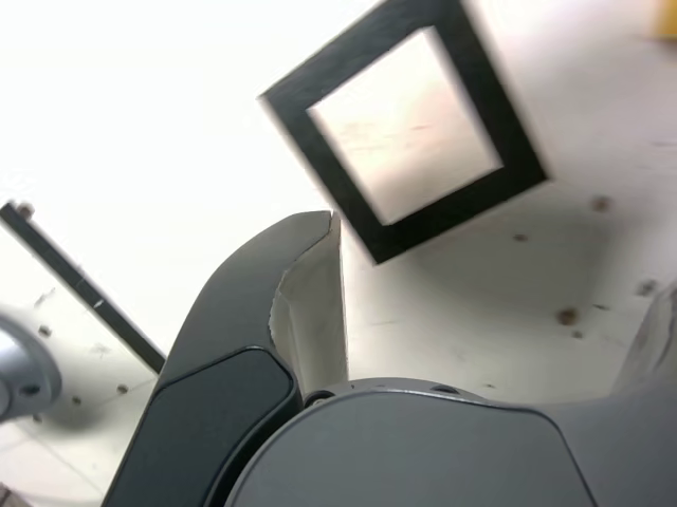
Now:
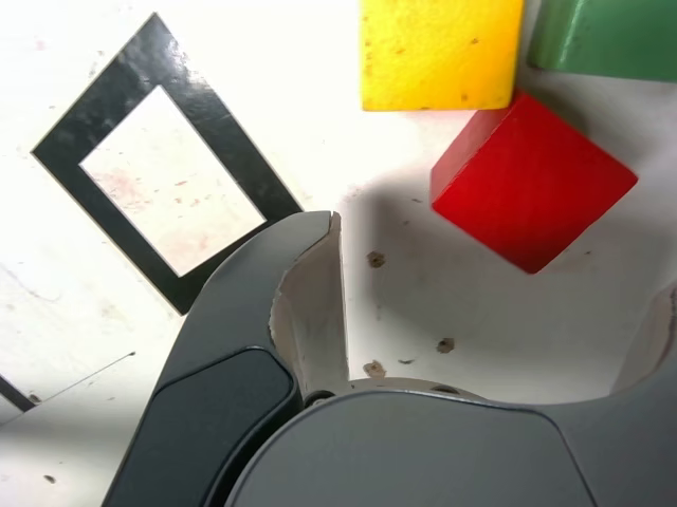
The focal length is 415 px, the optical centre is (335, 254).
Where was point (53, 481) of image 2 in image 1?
hidden
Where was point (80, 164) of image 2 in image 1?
[313, 107]
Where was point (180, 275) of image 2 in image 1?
[387, 223]
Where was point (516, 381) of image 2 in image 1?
out of view
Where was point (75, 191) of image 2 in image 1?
[296, 136]
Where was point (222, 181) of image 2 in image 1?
[464, 127]
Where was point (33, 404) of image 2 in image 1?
hidden
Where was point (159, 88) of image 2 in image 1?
[429, 29]
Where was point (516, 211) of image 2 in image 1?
out of view
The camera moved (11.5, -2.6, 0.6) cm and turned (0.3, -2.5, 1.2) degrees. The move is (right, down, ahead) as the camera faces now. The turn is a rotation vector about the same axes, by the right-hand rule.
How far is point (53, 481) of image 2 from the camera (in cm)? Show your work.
Match in image 1: hidden, so can't triangulate
Estimated depth ≈ 34.6 cm
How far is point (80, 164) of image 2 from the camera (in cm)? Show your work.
Match in image 1: (313, 107)
Lens distortion: small
Corrected for the turn = (313, 107) rotated by (-0.3, 2.5, -1.2) degrees = (328, 110)
Disparity in x = 328 − 80 = 248 px
Pixels from centre = 328 − 335 = -7 px
Depth = (focal length × move right − pixels from centre × move ahead) ÷ disparity = (415 × 11.5 − (-7) × 0.6) ÷ 248 = (4772.5 − (-4.2)) ÷ 248 = 4776.7 ÷ 248 = 19.3 cm
